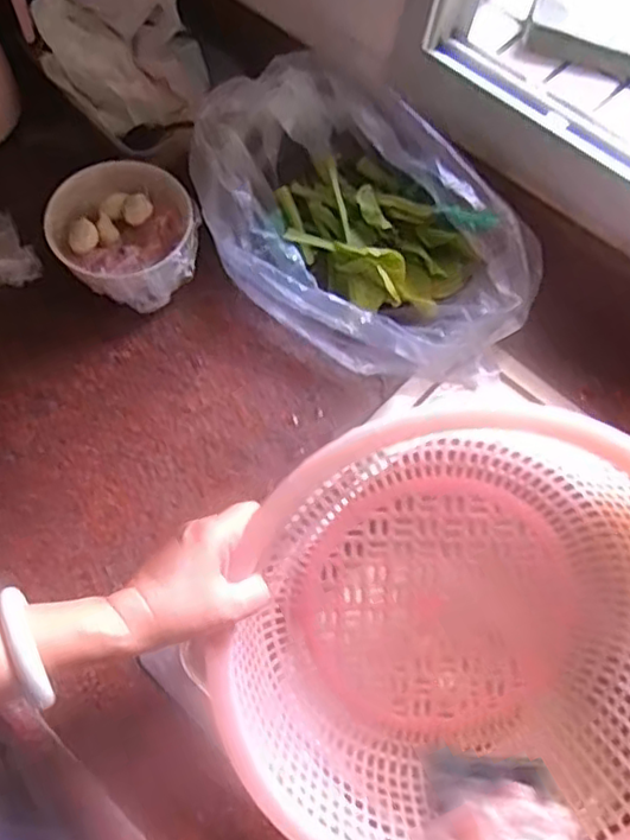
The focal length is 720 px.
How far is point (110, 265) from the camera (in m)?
0.60
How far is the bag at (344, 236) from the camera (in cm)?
60.4
